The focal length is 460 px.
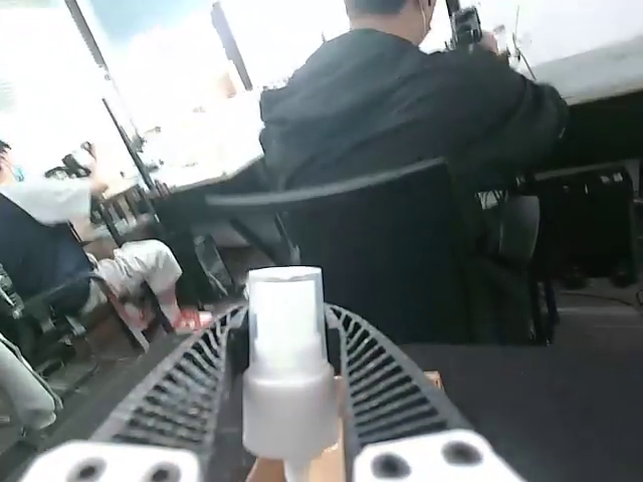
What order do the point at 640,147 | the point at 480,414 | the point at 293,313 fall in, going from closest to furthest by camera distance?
the point at 293,313
the point at 480,414
the point at 640,147

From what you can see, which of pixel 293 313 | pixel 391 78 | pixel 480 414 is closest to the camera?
pixel 293 313

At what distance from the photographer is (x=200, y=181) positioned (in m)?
2.02

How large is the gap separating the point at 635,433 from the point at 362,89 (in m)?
0.52

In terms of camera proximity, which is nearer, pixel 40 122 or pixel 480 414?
pixel 480 414

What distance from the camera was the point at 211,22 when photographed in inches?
84.80

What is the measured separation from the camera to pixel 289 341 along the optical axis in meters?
0.12

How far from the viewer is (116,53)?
2.42 metres

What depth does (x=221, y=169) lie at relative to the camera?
2012 millimetres

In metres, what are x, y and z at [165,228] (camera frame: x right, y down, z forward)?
(-0.727, -0.035, 2.218)

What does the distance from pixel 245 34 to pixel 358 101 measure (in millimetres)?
1664

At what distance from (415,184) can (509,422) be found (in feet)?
1.03

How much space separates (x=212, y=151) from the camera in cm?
230.2

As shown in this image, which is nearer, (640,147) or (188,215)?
(640,147)

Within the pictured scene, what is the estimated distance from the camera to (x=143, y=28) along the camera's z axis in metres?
2.30

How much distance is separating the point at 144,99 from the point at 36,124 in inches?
21.06

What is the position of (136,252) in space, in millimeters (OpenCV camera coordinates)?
(-740, 70, 1892)

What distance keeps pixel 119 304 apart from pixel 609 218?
5.752 ft

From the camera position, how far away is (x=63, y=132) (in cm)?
238.6

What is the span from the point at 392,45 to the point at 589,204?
96.8cm

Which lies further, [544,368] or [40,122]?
[40,122]

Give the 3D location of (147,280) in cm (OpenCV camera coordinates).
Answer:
(-70.2, 18.8, 191.3)

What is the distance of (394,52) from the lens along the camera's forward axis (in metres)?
0.67
